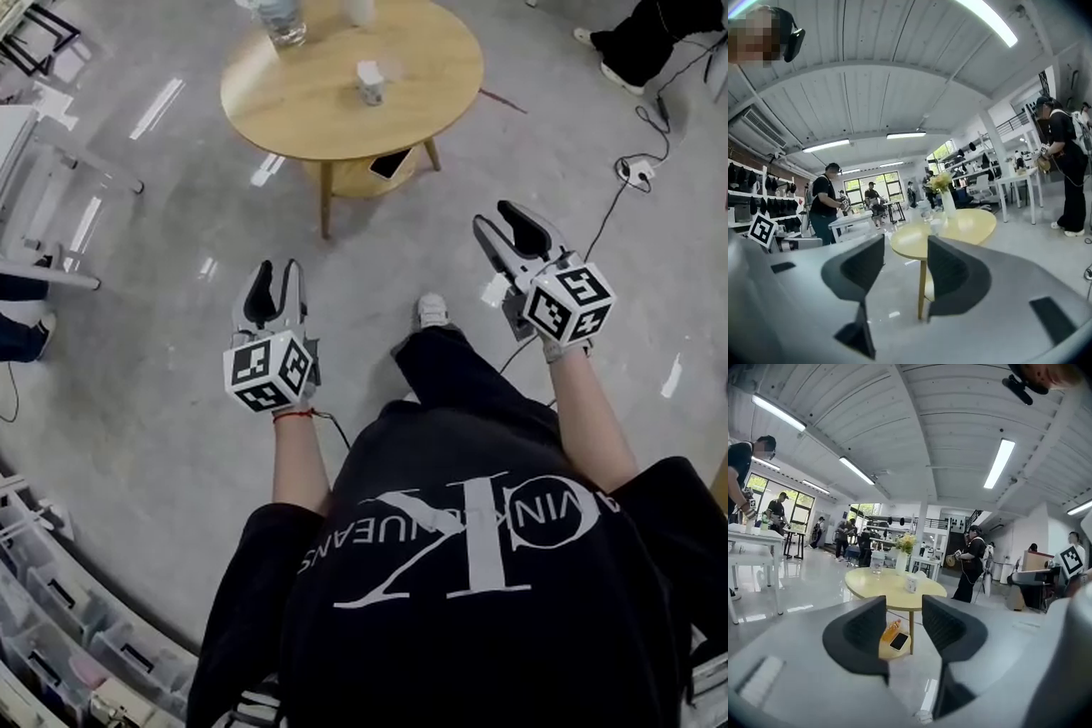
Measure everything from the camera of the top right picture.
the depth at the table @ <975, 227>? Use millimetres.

Depth: 435 mm.

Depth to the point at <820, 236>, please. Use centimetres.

About 121.8 cm from the camera.

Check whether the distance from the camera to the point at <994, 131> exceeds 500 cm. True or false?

false

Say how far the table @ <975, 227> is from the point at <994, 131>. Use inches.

Around 126.7 in.

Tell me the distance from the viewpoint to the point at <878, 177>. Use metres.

Approximately 4.872 m.

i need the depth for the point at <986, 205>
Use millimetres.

Looks like 2402 mm.

